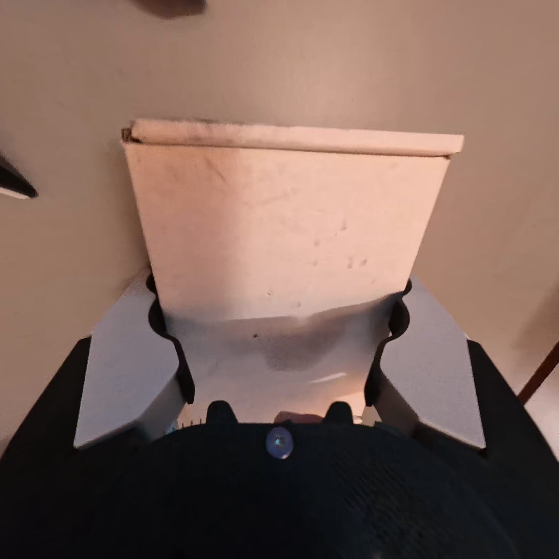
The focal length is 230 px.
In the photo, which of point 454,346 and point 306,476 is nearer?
point 306,476

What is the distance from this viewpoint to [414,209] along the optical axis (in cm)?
8.6

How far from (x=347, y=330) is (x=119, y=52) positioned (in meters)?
0.154

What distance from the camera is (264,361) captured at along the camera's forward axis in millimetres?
115

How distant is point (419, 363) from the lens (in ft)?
0.233

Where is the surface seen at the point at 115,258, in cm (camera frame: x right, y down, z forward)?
(-9.5, -1.2, 13.6)

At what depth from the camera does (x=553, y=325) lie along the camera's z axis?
211 mm

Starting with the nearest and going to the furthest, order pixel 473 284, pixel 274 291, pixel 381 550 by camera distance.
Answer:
1. pixel 381 550
2. pixel 274 291
3. pixel 473 284

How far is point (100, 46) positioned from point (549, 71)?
0.208 metres

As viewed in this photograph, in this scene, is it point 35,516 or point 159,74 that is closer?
point 35,516

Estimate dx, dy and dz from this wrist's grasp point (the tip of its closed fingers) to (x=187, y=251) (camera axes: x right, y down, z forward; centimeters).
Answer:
(-3.2, 0.5, -7.0)

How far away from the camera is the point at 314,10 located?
97 mm

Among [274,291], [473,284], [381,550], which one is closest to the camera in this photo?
[381,550]

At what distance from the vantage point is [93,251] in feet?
0.435

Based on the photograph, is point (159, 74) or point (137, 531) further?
point (159, 74)

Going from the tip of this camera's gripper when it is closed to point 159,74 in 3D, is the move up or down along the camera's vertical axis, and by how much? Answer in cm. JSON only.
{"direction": "up", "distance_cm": 7.4}

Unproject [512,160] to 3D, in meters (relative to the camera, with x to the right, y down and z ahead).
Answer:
(0.135, -0.069, 0.136)

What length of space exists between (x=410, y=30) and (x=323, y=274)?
115mm

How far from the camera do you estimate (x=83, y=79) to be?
0.098 m

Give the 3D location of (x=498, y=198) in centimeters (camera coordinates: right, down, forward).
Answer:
(13.6, -5.1, 14.6)

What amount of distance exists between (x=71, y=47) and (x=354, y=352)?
0.181 m

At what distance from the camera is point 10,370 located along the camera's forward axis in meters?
0.164

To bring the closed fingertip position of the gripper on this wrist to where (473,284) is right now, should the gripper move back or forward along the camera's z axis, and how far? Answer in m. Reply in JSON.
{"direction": "forward", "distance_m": 0.024}

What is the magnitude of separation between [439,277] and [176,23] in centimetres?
20.2

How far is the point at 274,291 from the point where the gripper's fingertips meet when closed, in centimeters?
6.0

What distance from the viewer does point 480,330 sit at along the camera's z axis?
7.98 inches

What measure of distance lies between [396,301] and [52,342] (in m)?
0.213
